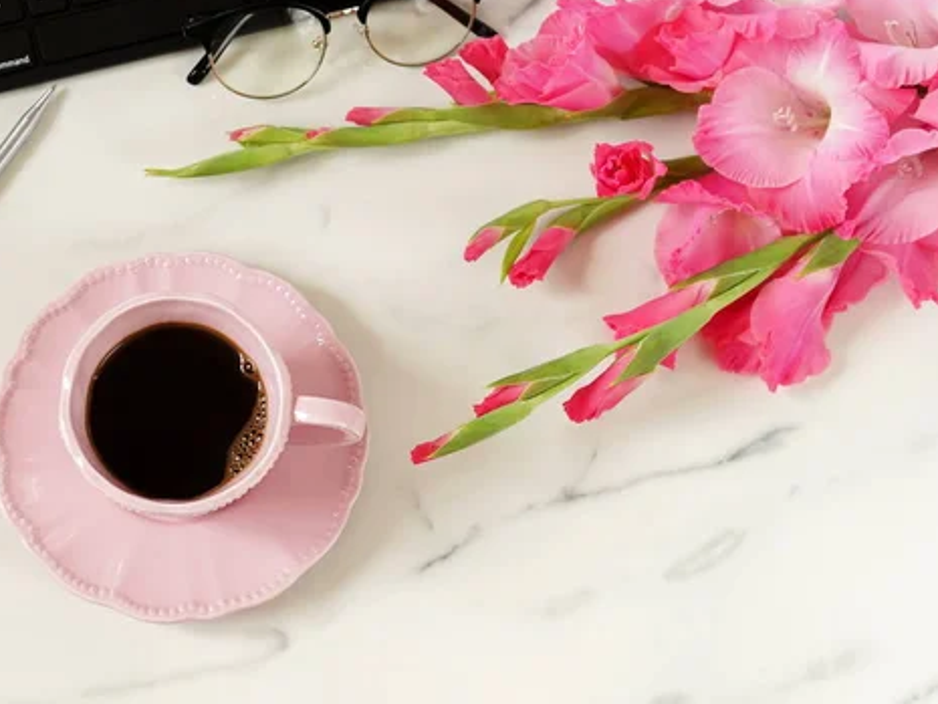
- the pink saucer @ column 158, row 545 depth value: 0.735 metres.
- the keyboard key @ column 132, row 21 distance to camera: 0.786 metres.
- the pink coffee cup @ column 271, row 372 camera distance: 0.702 metres.
